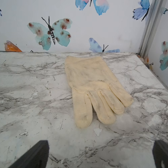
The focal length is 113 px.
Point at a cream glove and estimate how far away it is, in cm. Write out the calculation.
Location: (93, 88)
Edges: (72, 93), (120, 83)
Span in the image = √((120 - 72)² + (93 - 83)²) = 49 px
True span ≈ 12.1 cm
Depth = focal length × true span / span in the image = 113 × 12.1 / 49 = 27.9 cm
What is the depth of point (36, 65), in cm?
34.3
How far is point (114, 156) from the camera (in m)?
0.175
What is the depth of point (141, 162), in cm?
17.2
